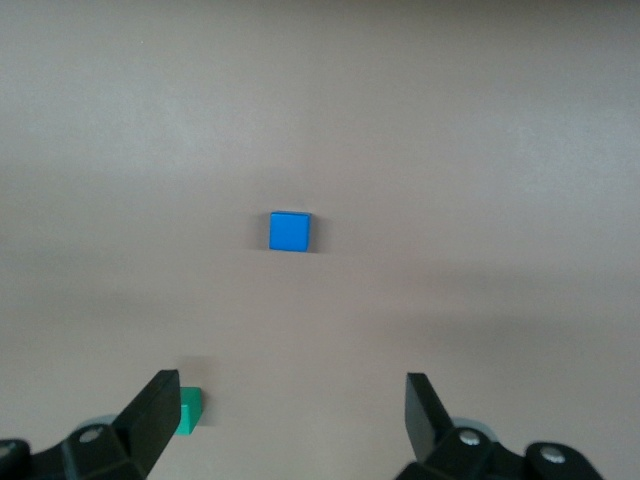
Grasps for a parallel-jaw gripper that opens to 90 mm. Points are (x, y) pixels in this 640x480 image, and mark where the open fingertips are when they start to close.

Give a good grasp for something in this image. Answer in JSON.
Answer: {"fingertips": [[266, 228], [317, 231]]}

